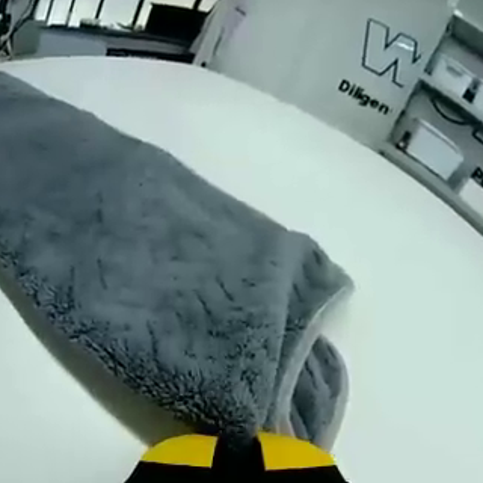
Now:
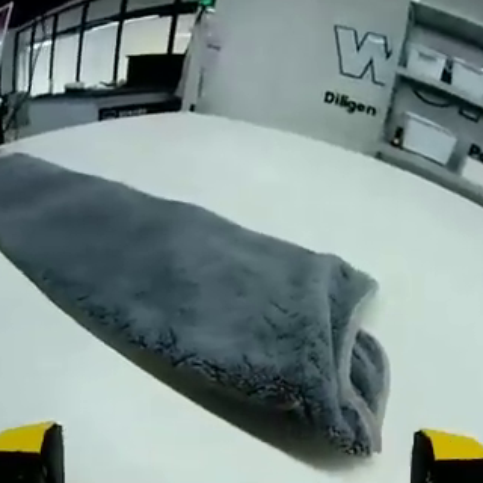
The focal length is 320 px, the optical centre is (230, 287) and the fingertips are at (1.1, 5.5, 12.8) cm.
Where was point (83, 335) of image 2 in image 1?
out of view
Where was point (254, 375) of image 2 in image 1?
[161, 382]
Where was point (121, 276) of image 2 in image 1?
[44, 213]
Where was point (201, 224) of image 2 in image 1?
[162, 170]
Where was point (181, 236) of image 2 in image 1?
[133, 179]
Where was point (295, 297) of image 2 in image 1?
[247, 282]
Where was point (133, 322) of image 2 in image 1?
[32, 270]
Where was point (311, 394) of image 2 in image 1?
[233, 431]
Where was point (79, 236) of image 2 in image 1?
[20, 161]
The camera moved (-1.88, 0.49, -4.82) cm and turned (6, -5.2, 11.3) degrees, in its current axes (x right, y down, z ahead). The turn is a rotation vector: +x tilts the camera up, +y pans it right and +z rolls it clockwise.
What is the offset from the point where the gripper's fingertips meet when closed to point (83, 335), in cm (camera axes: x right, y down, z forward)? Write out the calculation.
Match in image 1: out of view, so can't triangulate
Depth by eye ~ 19.5 cm
Right of the camera ~ -9.8 cm
Down from the camera ~ 3.2 cm
From the fingertips = (right, down, depth) - fingertips = (-9.8, 3.2, 19.5) - (1.1, 5.5, 12.8) = (-10.9, -2.3, 6.7) cm
Is that point where the fingertips would close? no
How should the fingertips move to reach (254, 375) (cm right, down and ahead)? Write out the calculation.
Match in image 1: (161, 382)
Lens distortion: small
Without the rotation = (161, 382) rotated by (-6, 5.2, -11.3) degrees = (212, 427)
Disparity in y = 427 - 375 = 52 px
Pixels from centre = 427 - 287 = 140 px
Depth = (focal length * move down - pixels from centre * move ahead) / disparity = (320 * 0.49 - 140 * (-4.82)) / 52 = (156.8 - (-674.8)) / 52 = 831.6 / 52 = 16.0 cm
Right of the camera = (x - centre x) * depth / focal length = (254 - 230) * 16.0 / 320 = 1.2 cm
Down from the camera = (y - centre y) * depth / focal length = (375 - 287) * 16.0 / 320 = 4.4 cm
From the fingertips = (right, down, depth) - fingertips = (1.2, 4.4, 16.0) - (1.1, 5.5, 12.8) = (0.1, -1.1, 3.2) cm
Is that point where the fingertips would close? no
